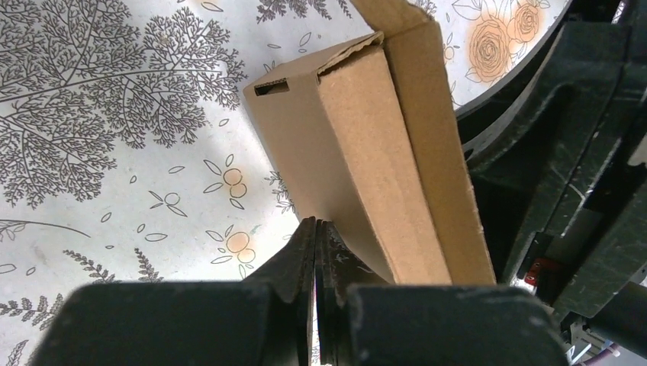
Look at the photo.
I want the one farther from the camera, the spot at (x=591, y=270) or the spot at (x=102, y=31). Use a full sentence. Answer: Of the spot at (x=591, y=270) and the spot at (x=102, y=31), the one with the larger depth is the spot at (x=102, y=31).
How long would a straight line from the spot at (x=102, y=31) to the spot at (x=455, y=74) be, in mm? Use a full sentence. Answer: The straight-line distance between the spot at (x=102, y=31) and the spot at (x=455, y=74) is 202 mm.
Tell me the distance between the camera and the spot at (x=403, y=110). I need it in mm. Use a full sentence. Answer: From the viewpoint of this photo, the spot at (x=403, y=110) is 100 mm away.
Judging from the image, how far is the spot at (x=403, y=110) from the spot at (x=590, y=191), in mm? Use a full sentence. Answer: The distance from the spot at (x=403, y=110) to the spot at (x=590, y=191) is 53 mm.
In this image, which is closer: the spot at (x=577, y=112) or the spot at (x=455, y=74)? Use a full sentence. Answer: Between the spot at (x=577, y=112) and the spot at (x=455, y=74), the one more in the foreground is the spot at (x=577, y=112).
